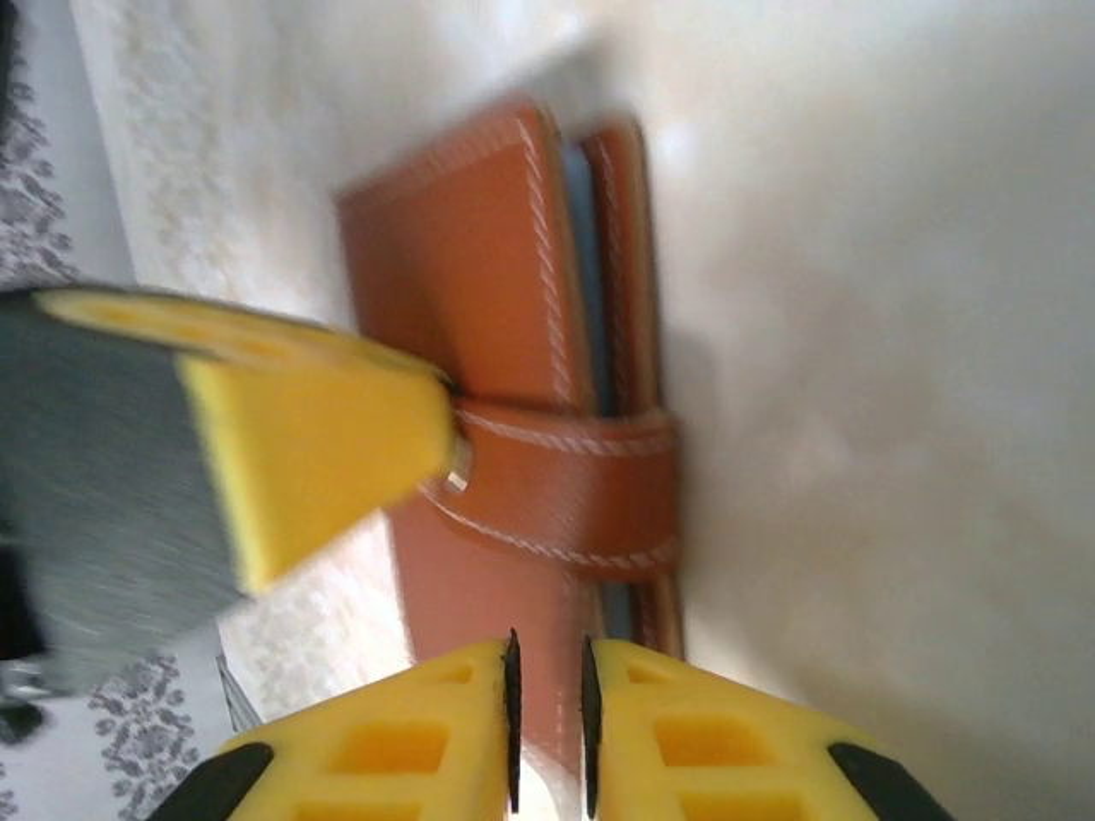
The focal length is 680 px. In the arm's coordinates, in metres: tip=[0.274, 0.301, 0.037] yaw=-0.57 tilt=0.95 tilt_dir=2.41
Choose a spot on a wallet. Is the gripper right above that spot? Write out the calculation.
Wallet: pixel (500, 248)
Spot straight below the gripper: (638, 629)
Error right in the image ~ -0.020 m
Error up in the image ~ 0.056 m
Image right, in the arm's axes = (cos(yaw), sin(yaw)) = (cos(-0.57), sin(-0.57)) = (0.842, -0.540)
Image up, in the arm's axes = (-sin(yaw), cos(yaw)) = (0.540, 0.842)
Move = error right * image right + error up * image up = -0.020 * (0.842, -0.540) + 0.056 * (0.540, 0.842) = (0.013, 0.058) m
Target = tip + move = (0.274, 0.301) + (0.013, 0.058) = (0.287, 0.359) m
Length of the move = sqrt(0.013**2 + 0.058**2) = 0.059 m
Lined up (within 0.02 m)? 0.059 >= 0.02, so no
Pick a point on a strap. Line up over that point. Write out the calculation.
Strap: pixel (575, 491)
Spot straight below the gripper: (638, 629)
Error right in the image ~ -0.003 m
Error up in the image ~ 0.025 m
Image right, in the arm's axes = (cos(yaw), sin(yaw)) = (cos(-0.57), sin(-0.57)) = (0.842, -0.540)
Image up, in the arm's axes = (-sin(yaw), cos(yaw)) = (0.540, 0.842)
Move = error right * image right + error up * image up = -0.003 * (0.842, -0.540) + 0.025 * (0.540, 0.842) = (0.011, 0.023) m
Target = tip + move = (0.274, 0.301) + (0.011, 0.023) = (0.285, 0.324) m
Length of the move = sqrt(0.011**2 + 0.023**2) = 0.025 m
Lined up already (within 0.02 m)? 0.025 >= 0.02, so no
